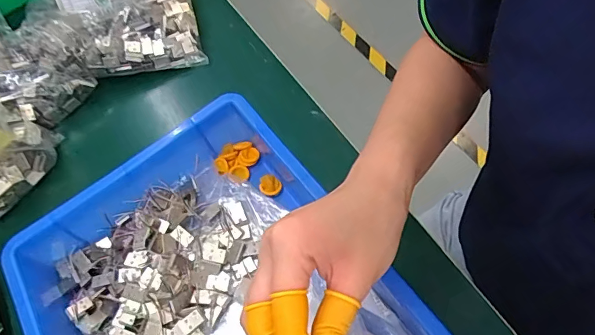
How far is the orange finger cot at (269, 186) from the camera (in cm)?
40.6
